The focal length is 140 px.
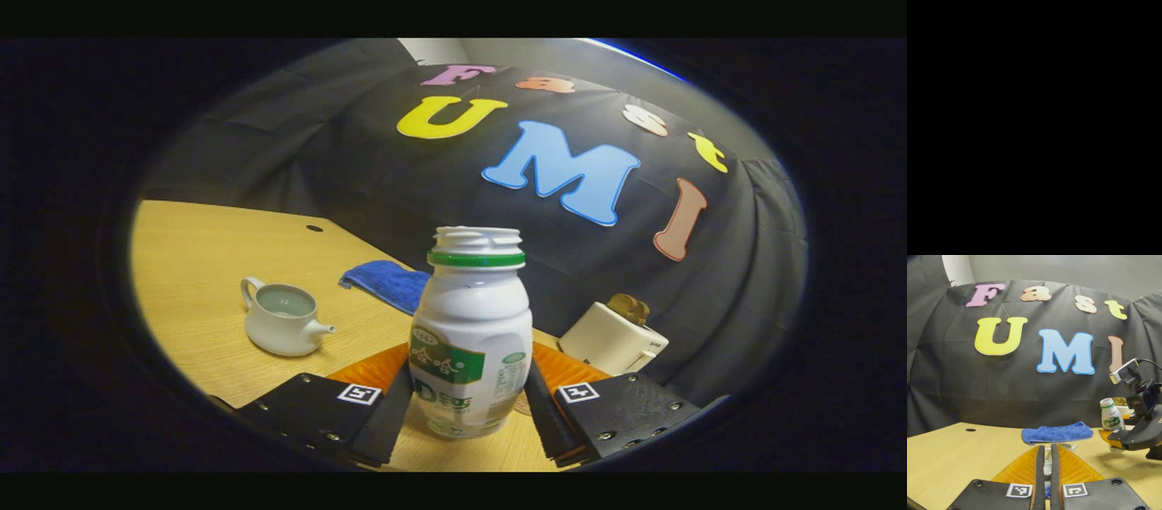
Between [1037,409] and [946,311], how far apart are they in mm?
1084

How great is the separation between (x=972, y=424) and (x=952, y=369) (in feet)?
1.354

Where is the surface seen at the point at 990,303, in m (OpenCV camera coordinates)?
(-0.353, -0.689, 0.892)

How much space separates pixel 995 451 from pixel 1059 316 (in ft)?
3.257

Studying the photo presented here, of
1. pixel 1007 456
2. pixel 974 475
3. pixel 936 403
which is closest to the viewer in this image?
pixel 974 475

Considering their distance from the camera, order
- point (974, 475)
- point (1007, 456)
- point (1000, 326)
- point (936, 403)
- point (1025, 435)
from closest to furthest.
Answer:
point (974, 475)
point (1007, 456)
point (1025, 435)
point (936, 403)
point (1000, 326)

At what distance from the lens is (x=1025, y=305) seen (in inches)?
35.71

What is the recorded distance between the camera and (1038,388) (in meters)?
0.830

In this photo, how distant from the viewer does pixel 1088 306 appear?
3.060 ft

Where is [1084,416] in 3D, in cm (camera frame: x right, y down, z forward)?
(30.9, 23.7, 81.8)

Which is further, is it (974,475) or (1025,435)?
(1025,435)

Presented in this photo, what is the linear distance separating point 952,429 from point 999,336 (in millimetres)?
692

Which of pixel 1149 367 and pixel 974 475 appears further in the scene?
pixel 1149 367

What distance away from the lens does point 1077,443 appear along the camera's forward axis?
544mm

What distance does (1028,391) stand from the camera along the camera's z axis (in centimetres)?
82.6

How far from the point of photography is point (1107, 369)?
863mm

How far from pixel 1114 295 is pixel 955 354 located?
152.4 centimetres

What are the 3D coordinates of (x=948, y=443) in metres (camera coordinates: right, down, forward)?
(-0.343, 0.261, 0.424)

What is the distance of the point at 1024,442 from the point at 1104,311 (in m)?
1.217

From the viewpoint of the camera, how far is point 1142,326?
0.907 metres

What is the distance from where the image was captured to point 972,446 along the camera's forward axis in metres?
0.434

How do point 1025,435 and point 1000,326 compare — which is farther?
point 1000,326

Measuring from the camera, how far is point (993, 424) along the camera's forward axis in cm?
81.3
